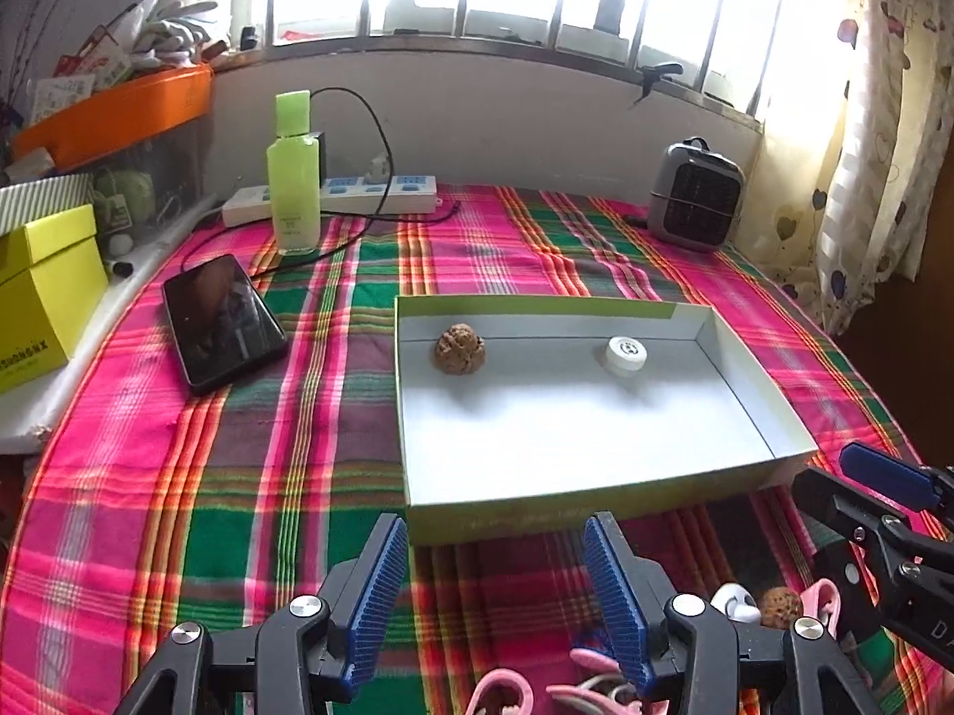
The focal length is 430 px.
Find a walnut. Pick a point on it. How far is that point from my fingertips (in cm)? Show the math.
Where the fingertips would meet: at (494, 525), depth ≈ 13.1 cm
Walnut: at (459, 350), depth ≈ 24.1 cm
Forward = object depth - fingertip depth = 24.1 - 13.1 = 11.0 cm
Right of the fingertips ≈ -2.0 cm
Down from the fingertips ≈ -7.2 cm
Distance = sqrt(forward^2 + right^2 + down^2) = sqrt(11.0^2 + (-2.0)^2 + (-7.2)^2) = 13.3 cm
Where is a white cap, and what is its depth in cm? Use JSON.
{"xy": [627, 355], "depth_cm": 26.3}
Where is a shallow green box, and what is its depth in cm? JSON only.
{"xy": [737, 374], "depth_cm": 27.8}
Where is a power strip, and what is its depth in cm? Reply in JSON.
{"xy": [357, 194], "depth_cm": 40.3}
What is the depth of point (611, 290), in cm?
36.2
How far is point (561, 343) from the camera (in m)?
0.291
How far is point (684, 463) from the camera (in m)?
0.232
